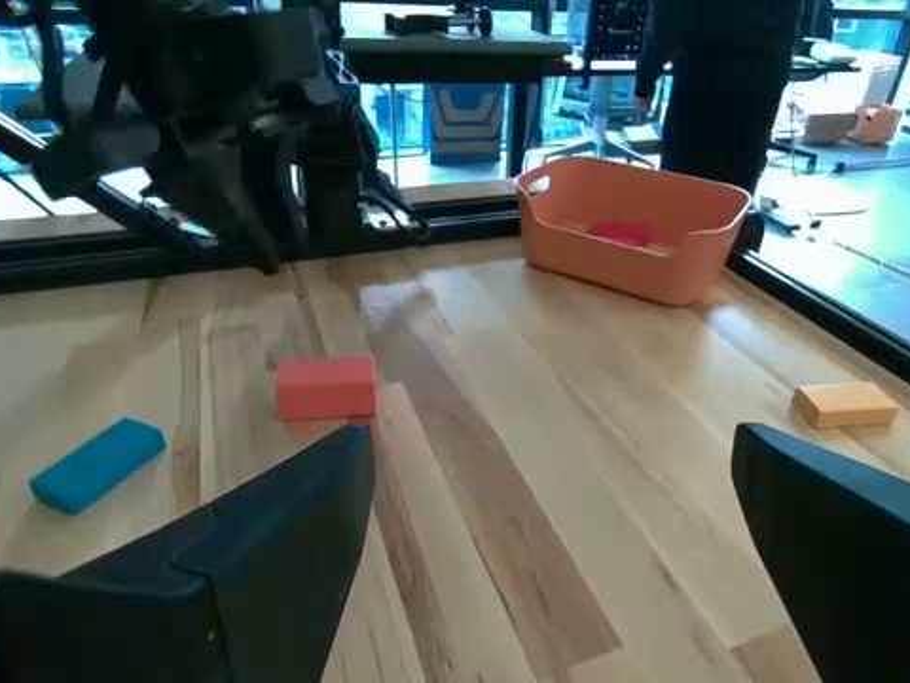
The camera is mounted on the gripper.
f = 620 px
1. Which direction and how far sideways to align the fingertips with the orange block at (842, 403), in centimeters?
21.8 centimeters to the right, roughly.
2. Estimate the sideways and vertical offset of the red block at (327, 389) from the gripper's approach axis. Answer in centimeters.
It's 12.2 centimeters to the left and 10.7 centimeters down in the gripper's frame.
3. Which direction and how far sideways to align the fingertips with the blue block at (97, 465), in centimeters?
23.3 centimeters to the left, roughly.
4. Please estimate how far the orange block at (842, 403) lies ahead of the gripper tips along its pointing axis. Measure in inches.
Approx. 11.0 inches.
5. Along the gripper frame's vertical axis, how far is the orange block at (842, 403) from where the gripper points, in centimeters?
The gripper should go 12.8 centimeters down.
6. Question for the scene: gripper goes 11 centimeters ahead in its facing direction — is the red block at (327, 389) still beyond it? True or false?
true
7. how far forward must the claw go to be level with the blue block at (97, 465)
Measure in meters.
About 0.194 meters, forward only.
